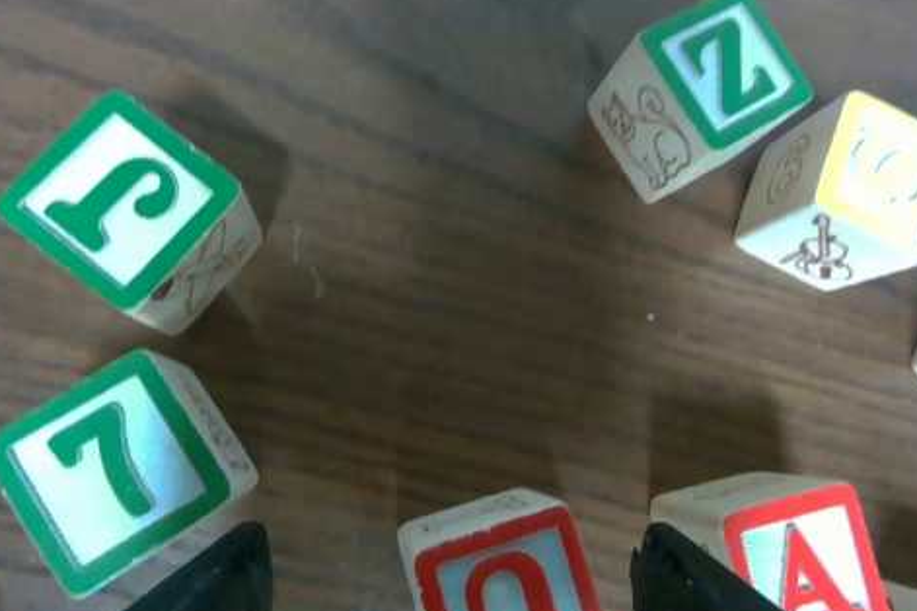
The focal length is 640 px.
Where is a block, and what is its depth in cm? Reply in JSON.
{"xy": [117, 464], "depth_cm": 10.2}
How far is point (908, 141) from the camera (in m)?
0.14
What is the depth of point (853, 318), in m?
0.16
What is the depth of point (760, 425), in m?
0.15
